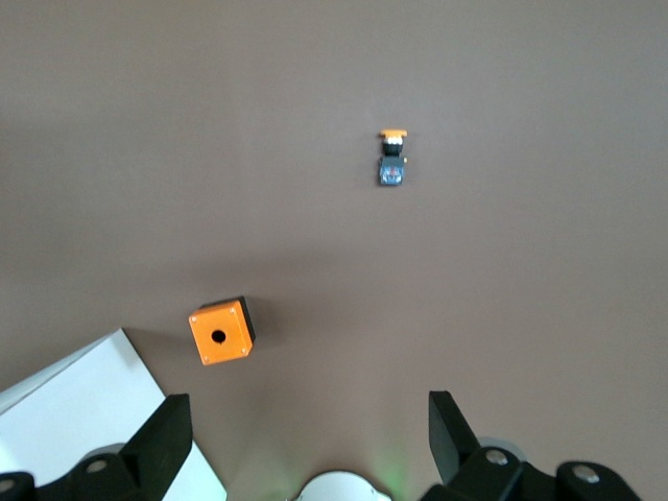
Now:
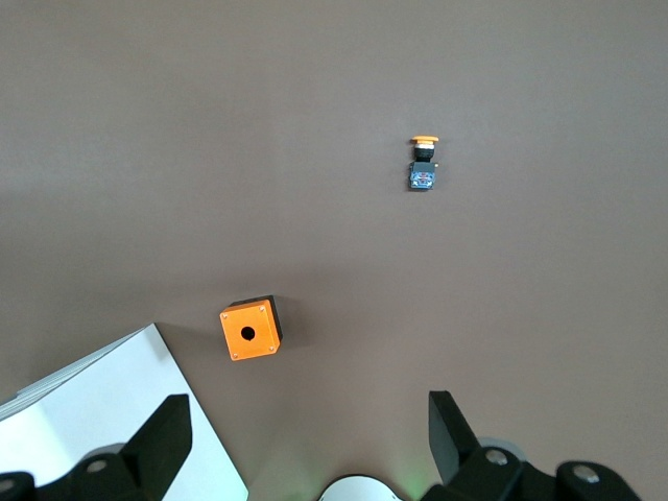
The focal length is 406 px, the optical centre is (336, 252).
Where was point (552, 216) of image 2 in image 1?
[522, 208]
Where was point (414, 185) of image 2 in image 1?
[384, 180]
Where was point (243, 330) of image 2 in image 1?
[214, 333]
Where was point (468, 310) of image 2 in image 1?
[440, 304]
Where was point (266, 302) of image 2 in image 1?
[236, 304]
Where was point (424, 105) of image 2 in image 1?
[391, 99]
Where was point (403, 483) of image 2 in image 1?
[382, 477]
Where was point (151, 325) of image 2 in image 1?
[119, 330]
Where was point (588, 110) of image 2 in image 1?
[554, 101]
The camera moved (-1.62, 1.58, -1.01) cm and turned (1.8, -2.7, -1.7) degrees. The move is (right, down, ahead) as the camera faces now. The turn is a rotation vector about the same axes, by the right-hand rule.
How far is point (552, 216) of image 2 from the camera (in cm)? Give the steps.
Same point in image 1: (522, 208)
Lens distortion: small
Without the rotation = (522, 208) rotated by (-1.8, 2.7, 1.7) degrees = (546, 226)
Disparity in y = 226 - 216 = 10 px
Pixels from centre = 226 - 252 = -26 px
Depth = (focal length × move down - pixels from centre × move ahead) / disparity = (406 × 1.58 - (-26) × (-1.01)) / 10 = (641.48 - 26.26) / 10 = 615.22 / 10 = 61.5 cm
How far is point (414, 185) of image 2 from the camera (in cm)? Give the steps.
Same point in image 1: (384, 180)
Lens distortion: small
Without the rotation = (384, 180) rotated by (-1.8, 2.7, 1.7) degrees = (405, 194)
Disparity in x = 405 - 414 = -9 px, too small to triangulate
Depth by eye ≈ 60.6 cm
